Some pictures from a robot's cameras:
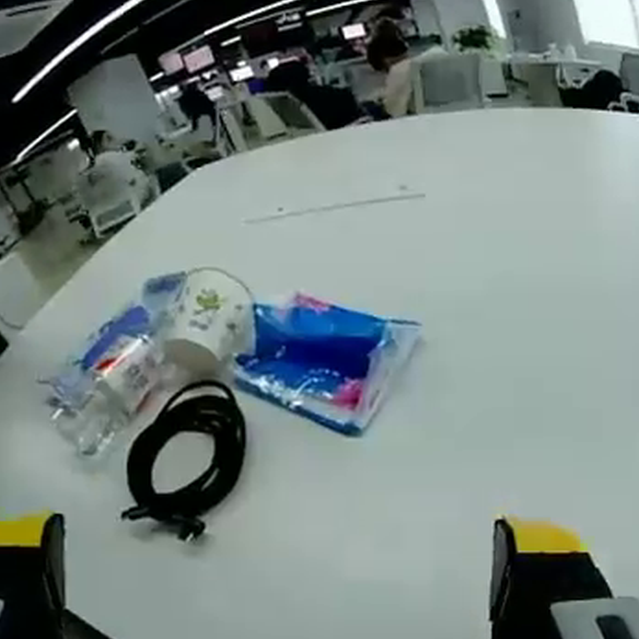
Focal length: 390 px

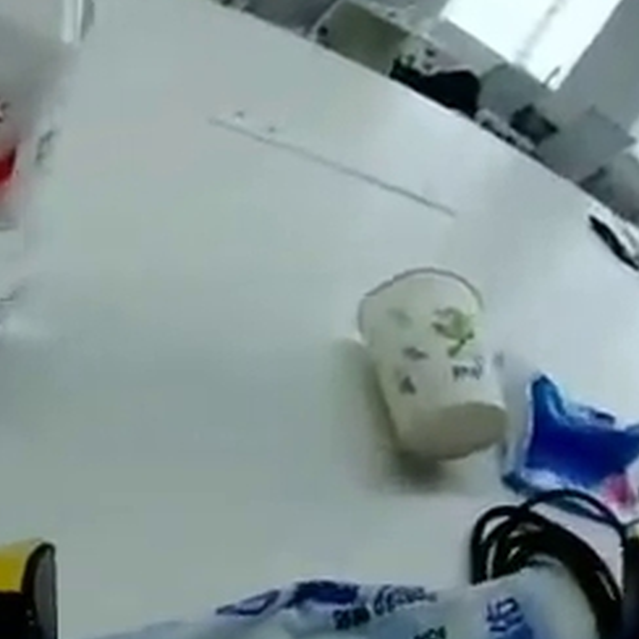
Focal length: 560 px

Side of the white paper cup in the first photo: left.
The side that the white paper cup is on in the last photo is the right.
